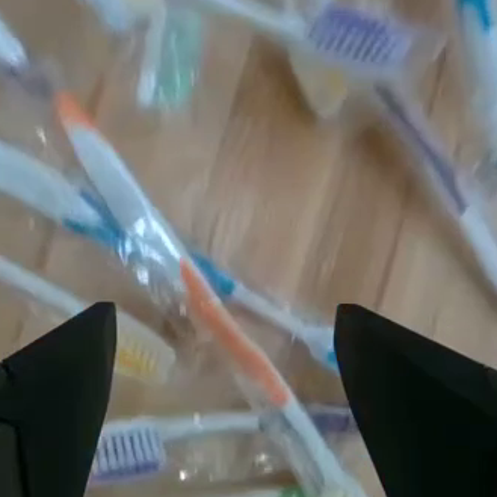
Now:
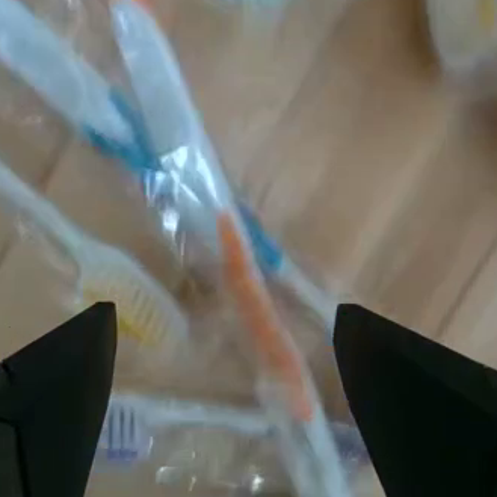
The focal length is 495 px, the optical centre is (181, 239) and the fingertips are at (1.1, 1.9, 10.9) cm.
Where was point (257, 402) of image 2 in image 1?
[243, 403]
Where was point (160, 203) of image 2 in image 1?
[132, 263]
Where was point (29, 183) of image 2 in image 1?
[30, 270]
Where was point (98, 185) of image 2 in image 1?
[83, 260]
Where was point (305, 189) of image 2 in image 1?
[241, 228]
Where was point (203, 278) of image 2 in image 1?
[178, 314]
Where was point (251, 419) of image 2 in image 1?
[241, 417]
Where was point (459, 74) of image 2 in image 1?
[331, 119]
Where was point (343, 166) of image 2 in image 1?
[265, 205]
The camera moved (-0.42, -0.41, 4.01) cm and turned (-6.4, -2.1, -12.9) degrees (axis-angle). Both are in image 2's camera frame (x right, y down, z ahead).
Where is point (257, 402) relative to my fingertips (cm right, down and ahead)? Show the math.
In image 1: (243, 403)
Lens distortion: small
Without the rotation = (243, 403) rotated by (6.4, 2.1, 12.9) degrees = (228, 356)
Parallax in y = 356 - 402 = -46 px
Pixels from centre = 356 - 239 = 117 px
Depth = (focal length · move down - pixels from centre · move ahead) / parallax = (495 · (-0.41) - 117 · 4.01) / (-46) = (-202.95 - 469.17) / (-46) = -672.12 / (-46) = 14.6 cm
Right of the camera = (x - centre x) · depth / focal length = (257 - 181) · 14.6 / 495 = 2.2 cm
Down from the camera = (y - centre y) · depth / focal length = (402 - 239) · 14.6 / 495 = 4.8 cm
Offset = (right, down, depth) - fingertips = (2.2, 4.8, 14.6) - (1.1, 1.9, 10.9) = (1.1, 2.9, 3.7) cm
Between the fingers? no
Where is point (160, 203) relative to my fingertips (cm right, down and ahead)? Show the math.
In image 1: (132, 263)
Lens distortion: small
Without the rotation = (132, 263) rotated by (6.4, 2.1, 12.9) degrees = (152, 199)
Parallax in x = 152 - 160 = -8 px, too small to triangulate
Depth ≈ 13.0 cm
Right of the camera = (x - centre x) · depth / focal length = (160 - 181) · 13.0 / 495 = -0.6 cm
Down from the camera = (y - centre y) · depth / focal length = (203 - 239) · 13.0 / 495 = -0.9 cm
Offset = (right, down, depth) - fingertips = (-0.6, -0.9, 13.0) - (1.1, 1.9, 10.9) = (-1.7, -2.8, 2.1) cm
Between the fingers? no
